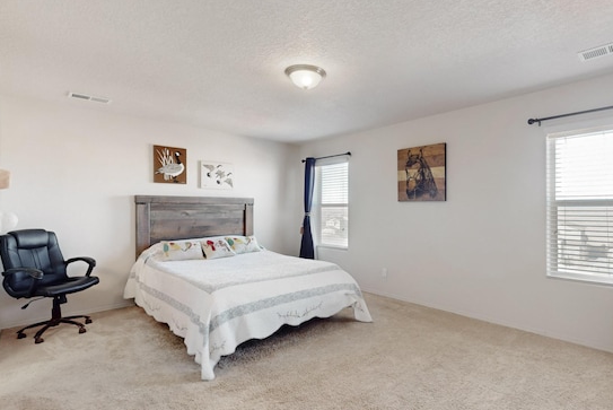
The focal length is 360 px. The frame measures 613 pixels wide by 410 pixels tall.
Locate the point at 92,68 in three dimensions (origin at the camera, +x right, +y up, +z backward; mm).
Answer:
(-1774, 1128, -2856)

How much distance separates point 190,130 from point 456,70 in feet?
11.1

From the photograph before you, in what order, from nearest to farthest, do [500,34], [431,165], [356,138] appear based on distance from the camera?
1. [500,34]
2. [431,165]
3. [356,138]

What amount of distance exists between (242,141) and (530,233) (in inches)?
154

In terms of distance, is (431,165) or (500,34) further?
(431,165)

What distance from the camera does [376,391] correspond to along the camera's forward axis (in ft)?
7.89

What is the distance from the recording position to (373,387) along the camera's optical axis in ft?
8.04

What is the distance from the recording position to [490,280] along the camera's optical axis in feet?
12.9

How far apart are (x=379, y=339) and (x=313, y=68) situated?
2472 mm

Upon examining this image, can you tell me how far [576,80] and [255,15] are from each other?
2947 millimetres

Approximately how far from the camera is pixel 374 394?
2.36m

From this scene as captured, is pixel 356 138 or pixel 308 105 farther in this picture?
pixel 356 138

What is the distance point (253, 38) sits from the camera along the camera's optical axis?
242cm

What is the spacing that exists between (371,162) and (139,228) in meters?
3.23

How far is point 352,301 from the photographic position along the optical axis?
12.4 feet

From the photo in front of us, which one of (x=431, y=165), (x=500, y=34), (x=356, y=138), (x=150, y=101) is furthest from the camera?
(x=356, y=138)

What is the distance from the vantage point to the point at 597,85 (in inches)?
127

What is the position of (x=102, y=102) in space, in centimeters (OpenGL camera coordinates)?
(-220, 111, -373)

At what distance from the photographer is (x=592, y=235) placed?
10.8ft

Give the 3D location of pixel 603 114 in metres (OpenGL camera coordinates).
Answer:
(2.55, 0.78, -3.20)

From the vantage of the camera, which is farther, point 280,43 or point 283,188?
point 283,188

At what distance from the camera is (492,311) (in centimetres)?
390

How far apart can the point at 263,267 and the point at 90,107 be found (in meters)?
2.68
